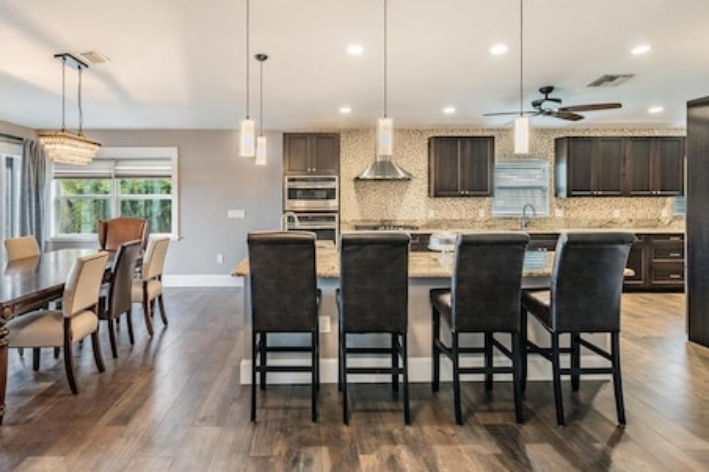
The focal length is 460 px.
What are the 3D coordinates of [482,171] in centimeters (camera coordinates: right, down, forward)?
(188, -98, 704)

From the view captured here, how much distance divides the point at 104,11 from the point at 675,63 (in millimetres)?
4667

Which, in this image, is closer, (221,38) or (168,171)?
(221,38)

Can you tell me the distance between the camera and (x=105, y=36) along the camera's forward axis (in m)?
3.09

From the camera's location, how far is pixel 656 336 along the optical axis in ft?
15.0

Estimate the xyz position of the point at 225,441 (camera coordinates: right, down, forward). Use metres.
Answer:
(-0.69, 1.07, 2.45)

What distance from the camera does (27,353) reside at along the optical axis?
3789mm

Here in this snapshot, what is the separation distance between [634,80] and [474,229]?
296 centimetres

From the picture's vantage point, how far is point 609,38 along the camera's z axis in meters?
3.55

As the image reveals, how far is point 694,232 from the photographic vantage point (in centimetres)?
420

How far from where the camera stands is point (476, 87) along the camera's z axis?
15.8ft

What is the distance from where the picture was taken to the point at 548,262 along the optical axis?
11.2 feet

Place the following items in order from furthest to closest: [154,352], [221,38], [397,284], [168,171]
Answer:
[168,171] > [154,352] > [221,38] > [397,284]

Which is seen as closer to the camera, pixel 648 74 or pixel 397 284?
pixel 397 284

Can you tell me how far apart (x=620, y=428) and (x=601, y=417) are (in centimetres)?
13

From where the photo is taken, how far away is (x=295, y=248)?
2.61 meters

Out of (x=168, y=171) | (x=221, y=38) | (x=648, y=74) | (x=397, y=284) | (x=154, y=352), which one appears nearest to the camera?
(x=397, y=284)

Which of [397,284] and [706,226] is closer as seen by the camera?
[397,284]

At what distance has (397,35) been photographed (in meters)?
3.33

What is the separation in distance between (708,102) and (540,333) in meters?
2.42

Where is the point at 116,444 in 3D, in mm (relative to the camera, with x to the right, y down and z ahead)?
(-1239, 1077, 2373)

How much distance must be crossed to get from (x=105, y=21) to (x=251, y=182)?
13.5 feet

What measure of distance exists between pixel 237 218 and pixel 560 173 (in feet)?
16.1
